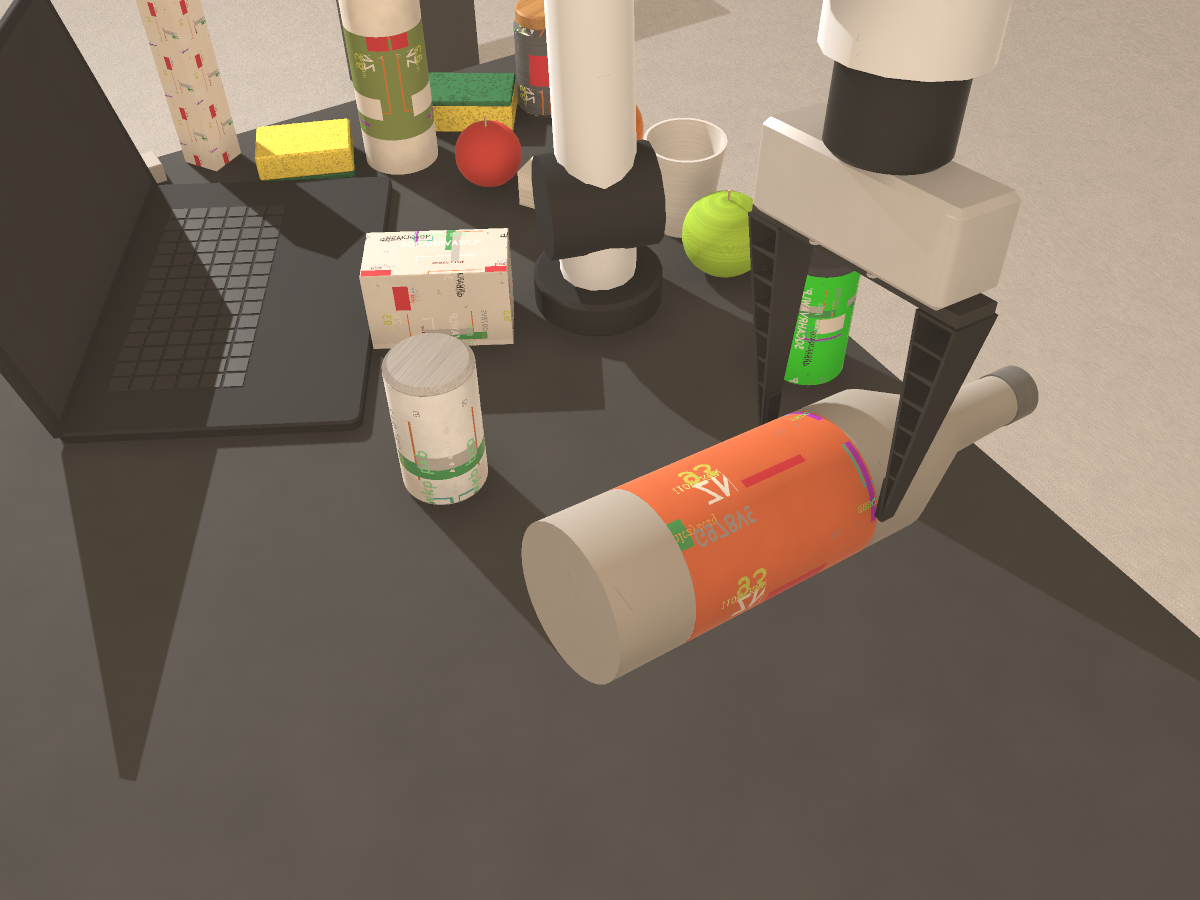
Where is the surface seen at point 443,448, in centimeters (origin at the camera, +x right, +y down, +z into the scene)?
(-11.3, -0.1, 82.4)

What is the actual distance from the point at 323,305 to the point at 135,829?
48.8 cm

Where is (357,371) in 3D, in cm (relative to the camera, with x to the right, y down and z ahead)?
(-20.4, -6.6, 96.0)

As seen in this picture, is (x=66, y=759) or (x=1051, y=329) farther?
(x=1051, y=329)

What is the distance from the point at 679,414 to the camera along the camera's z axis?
93.8 centimetres

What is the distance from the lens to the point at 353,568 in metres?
0.83

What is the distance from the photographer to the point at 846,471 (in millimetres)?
526

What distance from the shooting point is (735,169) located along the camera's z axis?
2.56 meters

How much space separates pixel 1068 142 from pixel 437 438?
2.27m

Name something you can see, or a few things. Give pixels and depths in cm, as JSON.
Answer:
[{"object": "cup", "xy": [686, 175], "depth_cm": 104.6}]

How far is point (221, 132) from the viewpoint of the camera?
3.882 ft

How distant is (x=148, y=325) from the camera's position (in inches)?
39.49

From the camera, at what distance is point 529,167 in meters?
1.13

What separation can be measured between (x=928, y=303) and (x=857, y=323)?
5.862ft

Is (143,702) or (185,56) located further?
(185,56)

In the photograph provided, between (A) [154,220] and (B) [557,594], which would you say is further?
(A) [154,220]

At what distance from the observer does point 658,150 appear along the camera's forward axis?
1.09 metres

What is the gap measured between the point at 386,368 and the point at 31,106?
0.43m
